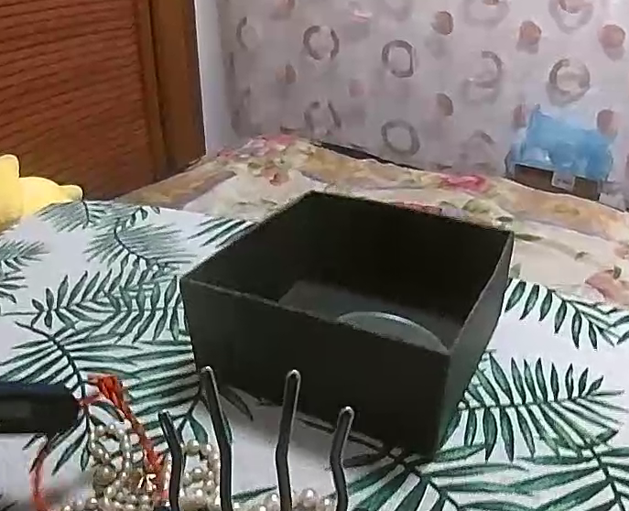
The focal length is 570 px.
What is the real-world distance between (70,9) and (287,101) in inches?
51.32

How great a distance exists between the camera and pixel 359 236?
0.343 metres

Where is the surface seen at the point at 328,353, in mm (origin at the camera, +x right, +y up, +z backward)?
(6, -40, -229)

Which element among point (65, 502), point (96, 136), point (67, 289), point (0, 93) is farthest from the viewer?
point (96, 136)

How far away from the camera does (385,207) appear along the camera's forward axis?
0.331 metres

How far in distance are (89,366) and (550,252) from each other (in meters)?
1.019

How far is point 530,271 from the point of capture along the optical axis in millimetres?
1027

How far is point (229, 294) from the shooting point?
24.3cm

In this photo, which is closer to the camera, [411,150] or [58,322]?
[58,322]

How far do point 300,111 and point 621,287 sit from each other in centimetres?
163.1

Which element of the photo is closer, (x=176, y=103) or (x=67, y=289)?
(x=67, y=289)

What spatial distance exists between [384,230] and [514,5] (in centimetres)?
187.8

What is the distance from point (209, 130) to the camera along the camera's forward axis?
2580mm

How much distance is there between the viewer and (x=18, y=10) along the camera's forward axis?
98.8 centimetres

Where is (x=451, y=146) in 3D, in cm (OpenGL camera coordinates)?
(53.0, 43.6, -213.4)

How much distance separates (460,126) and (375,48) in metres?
0.437

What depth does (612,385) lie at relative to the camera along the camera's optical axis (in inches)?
10.65

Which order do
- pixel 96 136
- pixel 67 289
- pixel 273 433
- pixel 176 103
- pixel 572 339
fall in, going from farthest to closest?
pixel 176 103, pixel 96 136, pixel 67 289, pixel 572 339, pixel 273 433

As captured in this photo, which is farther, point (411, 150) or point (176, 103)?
point (411, 150)

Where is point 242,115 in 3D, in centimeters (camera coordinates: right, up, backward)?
(-30.8, 63.4, -247.2)

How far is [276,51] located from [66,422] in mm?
2274

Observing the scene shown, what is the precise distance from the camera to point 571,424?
24.4cm

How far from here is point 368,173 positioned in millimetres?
1479
